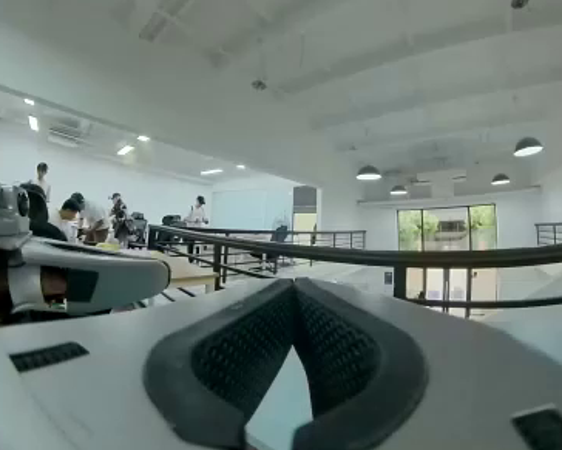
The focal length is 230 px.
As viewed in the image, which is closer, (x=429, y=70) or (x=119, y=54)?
(x=119, y=54)

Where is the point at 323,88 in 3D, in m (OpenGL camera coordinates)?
(0.806, 2.582, -3.901)

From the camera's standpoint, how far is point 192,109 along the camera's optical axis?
130.85 inches

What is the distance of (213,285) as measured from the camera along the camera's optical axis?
1.745 m

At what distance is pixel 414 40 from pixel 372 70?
902 millimetres

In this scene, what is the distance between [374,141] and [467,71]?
9.343ft

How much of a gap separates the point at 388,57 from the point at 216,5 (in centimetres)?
266.2

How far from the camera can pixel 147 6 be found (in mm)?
1868

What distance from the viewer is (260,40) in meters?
2.595

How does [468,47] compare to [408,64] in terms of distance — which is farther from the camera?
[408,64]

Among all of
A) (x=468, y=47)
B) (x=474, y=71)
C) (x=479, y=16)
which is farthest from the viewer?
(x=474, y=71)

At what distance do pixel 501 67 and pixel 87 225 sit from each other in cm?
729.7

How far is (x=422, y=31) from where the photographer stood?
7.174ft

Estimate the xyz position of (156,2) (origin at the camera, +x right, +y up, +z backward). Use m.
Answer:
(-1.611, 2.542, -1.827)

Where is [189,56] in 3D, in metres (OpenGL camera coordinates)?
(-1.519, 2.535, -2.913)

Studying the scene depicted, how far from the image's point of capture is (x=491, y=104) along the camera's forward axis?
10.453ft

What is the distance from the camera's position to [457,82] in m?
3.029

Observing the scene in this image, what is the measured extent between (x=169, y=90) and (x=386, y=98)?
4.069 meters

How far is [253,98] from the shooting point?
3.964 meters

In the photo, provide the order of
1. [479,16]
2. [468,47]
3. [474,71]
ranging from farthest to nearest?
[474,71]
[468,47]
[479,16]

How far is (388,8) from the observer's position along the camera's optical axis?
192.1cm

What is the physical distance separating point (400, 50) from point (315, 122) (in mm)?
2749
